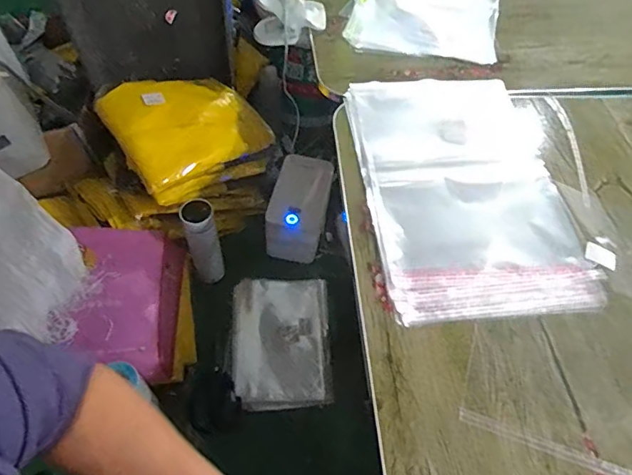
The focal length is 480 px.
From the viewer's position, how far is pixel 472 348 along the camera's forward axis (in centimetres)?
54.4

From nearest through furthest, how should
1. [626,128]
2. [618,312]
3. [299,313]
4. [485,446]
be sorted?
1. [485,446]
2. [618,312]
3. [626,128]
4. [299,313]

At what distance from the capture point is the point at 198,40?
3.366 ft

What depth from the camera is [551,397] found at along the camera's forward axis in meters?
0.518

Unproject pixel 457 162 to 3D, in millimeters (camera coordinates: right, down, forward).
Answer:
(208, -110, 705)

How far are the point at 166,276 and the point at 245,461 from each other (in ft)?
1.259

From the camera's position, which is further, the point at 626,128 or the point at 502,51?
the point at 502,51

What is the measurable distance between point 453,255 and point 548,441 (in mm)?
231

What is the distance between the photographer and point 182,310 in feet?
3.171

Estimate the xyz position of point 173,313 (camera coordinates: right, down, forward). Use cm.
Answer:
(-27.6, 14.7, 92.8)

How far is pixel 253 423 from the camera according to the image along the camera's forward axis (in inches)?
35.70

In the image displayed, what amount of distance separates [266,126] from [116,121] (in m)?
0.295

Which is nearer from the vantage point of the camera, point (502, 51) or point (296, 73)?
point (502, 51)

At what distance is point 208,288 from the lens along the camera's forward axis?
1.035m

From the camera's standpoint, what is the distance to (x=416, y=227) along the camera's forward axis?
0.639 m

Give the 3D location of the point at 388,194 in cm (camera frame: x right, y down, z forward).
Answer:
(10.2, -5.9, 67.0)

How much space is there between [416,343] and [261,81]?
2.932ft

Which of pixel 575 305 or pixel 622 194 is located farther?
pixel 622 194

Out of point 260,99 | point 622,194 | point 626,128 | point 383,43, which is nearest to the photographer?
point 622,194

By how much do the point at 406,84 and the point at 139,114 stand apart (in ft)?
1.606

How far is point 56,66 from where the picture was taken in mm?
1150

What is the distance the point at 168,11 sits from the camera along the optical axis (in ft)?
3.142

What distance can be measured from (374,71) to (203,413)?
2.282 feet
